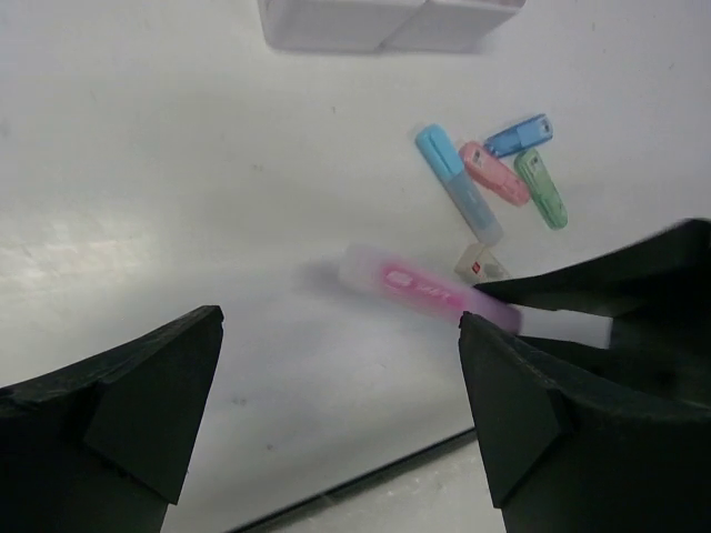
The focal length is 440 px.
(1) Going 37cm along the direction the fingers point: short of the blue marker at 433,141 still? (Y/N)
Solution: N
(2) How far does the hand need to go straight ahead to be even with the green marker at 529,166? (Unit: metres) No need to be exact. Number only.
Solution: 0.25
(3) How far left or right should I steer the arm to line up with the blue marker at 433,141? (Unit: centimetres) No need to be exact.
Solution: 7 to the right
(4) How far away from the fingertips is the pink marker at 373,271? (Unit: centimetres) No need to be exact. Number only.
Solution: 8
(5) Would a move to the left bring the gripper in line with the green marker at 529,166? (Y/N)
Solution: N
